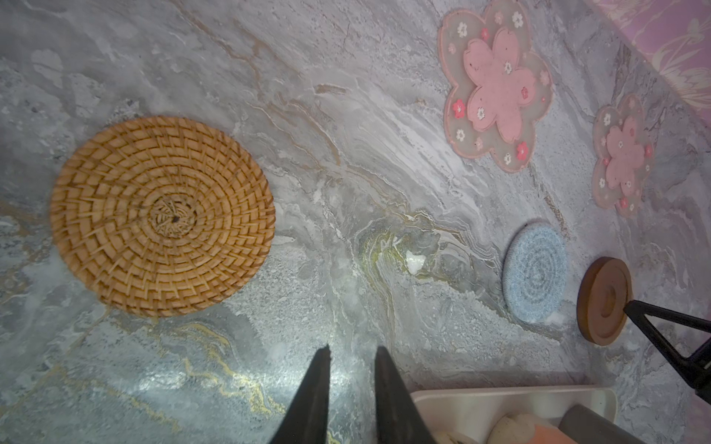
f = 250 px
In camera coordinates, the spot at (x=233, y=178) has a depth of 15 centimetres.
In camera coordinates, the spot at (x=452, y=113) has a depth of 22 centimetres.
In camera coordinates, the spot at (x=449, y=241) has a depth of 23 centimetres.
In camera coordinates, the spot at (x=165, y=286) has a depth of 14 centimetres.
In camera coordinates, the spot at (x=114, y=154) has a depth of 13 centimetres.
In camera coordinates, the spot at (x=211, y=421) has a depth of 16 centimetres.
